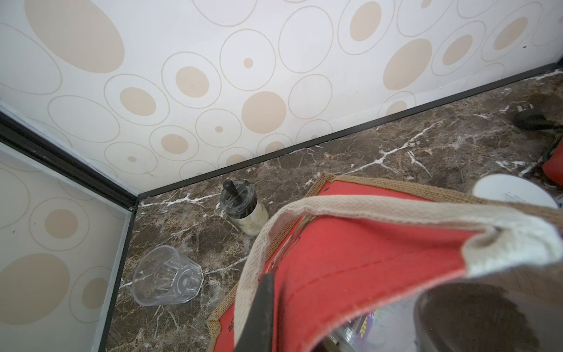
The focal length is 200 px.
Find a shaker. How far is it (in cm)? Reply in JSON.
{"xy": [239, 201], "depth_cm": 32.8}
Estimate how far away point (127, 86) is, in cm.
35.5
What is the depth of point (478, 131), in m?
0.425
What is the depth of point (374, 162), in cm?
43.9
